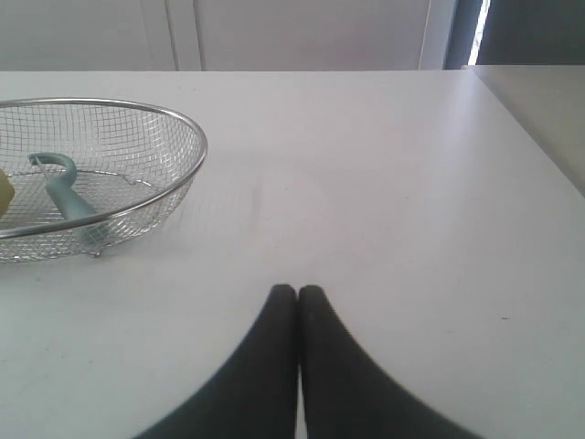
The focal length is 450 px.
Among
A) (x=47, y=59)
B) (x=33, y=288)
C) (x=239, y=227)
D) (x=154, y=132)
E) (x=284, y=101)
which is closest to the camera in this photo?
(x=33, y=288)

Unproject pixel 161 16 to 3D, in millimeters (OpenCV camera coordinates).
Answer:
(-259, -364, 900)

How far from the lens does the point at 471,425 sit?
0.254m

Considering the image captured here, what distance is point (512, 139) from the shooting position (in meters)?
0.540

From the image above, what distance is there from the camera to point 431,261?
1.191 ft

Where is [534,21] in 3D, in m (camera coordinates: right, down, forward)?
(0.459, -0.337, 0.861)

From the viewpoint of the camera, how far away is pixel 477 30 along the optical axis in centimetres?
87.3

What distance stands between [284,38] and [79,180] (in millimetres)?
600

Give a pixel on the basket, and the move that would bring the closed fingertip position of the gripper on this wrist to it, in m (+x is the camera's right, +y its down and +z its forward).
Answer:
[187,128], offset (-0.099, -0.100, 0.301)

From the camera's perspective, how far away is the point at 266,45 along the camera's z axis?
3.069ft

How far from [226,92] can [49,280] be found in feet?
1.261

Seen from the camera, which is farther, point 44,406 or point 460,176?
point 460,176

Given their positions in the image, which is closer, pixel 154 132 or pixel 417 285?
pixel 417 285

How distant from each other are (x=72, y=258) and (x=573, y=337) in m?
0.369

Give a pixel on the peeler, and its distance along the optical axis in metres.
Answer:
(64, 192), 0.399 metres

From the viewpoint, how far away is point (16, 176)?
0.455m

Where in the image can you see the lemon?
(5,194)

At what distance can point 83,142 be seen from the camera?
48.0 cm

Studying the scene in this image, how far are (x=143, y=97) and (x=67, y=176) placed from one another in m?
0.230

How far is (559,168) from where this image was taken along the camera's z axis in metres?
0.485
